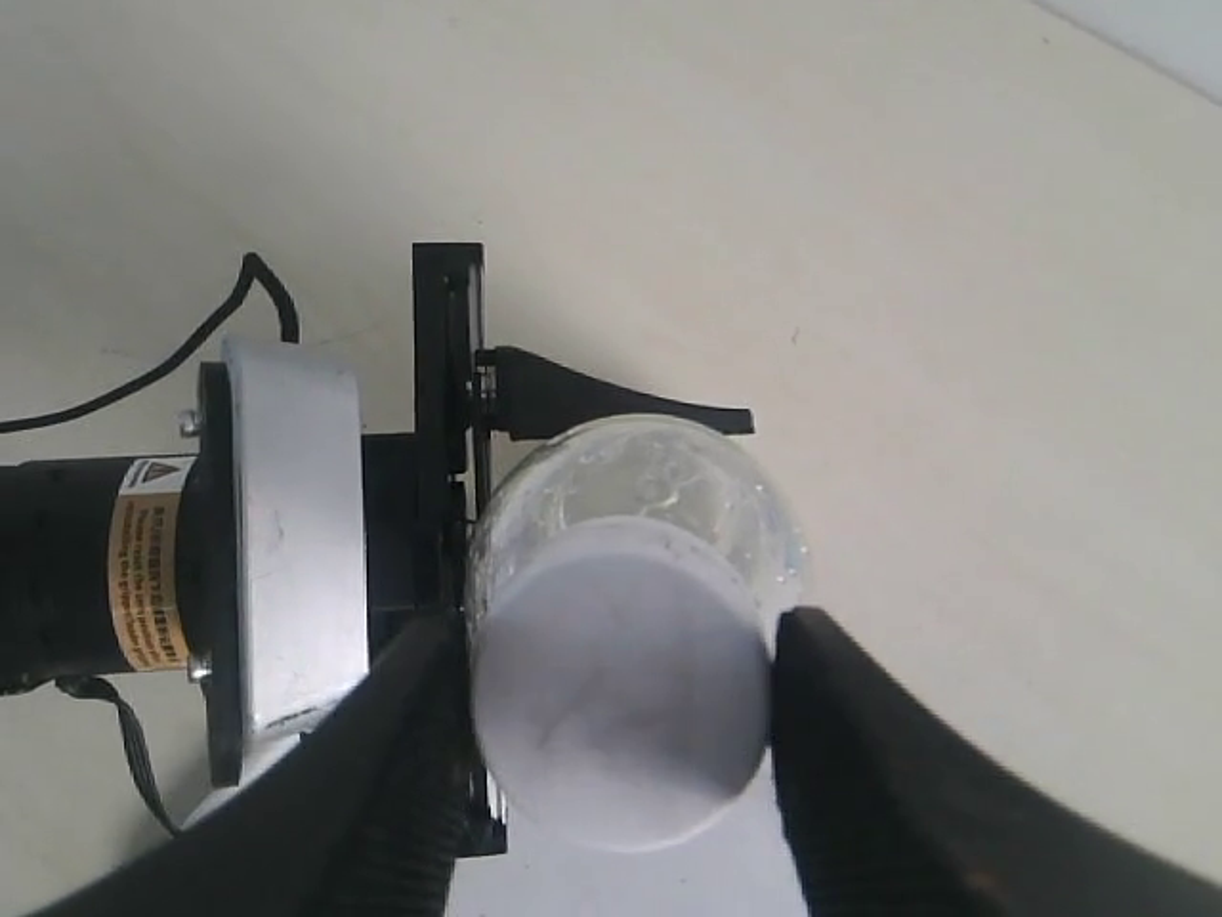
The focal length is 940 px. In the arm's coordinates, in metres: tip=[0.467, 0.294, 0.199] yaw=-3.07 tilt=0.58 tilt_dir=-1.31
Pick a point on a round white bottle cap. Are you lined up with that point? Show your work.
Round white bottle cap: at (621, 658)
Spot straight below the gripper: (620, 682)
Offset right in the image ≈ 0.001 m
Offset up in the image ≈ 0.004 m
Image right, in the arm's axes = (cos(yaw), sin(yaw)) = (cos(-3.07), sin(-3.07)) = (-0.997, -0.072)
Image up, in the arm's axes = (-sin(yaw), cos(yaw)) = (0.072, -0.997)
Move = offset right × image right + offset up × image up = 0.001 × (-0.997, -0.072) + 0.004 × (0.072, -0.997) = (-0.001, -0.004) m
New position = tip + move = (0.467, 0.294) + (-0.001, -0.004) = (0.466, 0.290) m
Distance to move = √((-0.001)² + (-0.004)²) = 0.004 m
Lined up (within 0.02 m)? 0.004 < 0.02, so yes
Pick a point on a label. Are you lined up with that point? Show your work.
Label: at (146, 619)
Spot straight below the gripper: (620, 682)
Offset right in the image ≈ -0.123 m
Offset up in the image ≈ 0.007 m
Image right, in the arm's axes = (cos(yaw), sin(yaw)) = (cos(-3.07), sin(-3.07)) = (-0.997, -0.072)
Image up, in the arm's axes = (-sin(yaw), cos(yaw)) = (0.072, -0.997)
Move = offset right × image right + offset up × image up = -0.123 × (-0.997, -0.072) + 0.007 × (0.072, -0.997) = (0.123, 0.002) m
New position = tip + move = (0.467, 0.294) + (0.123, 0.002) = (0.590, 0.296) m
Distance to move = √(0.123² + 0.002²) = 0.123 m
Lined up (within 0.02 m)? 0.123 ≥ 0.02, so no
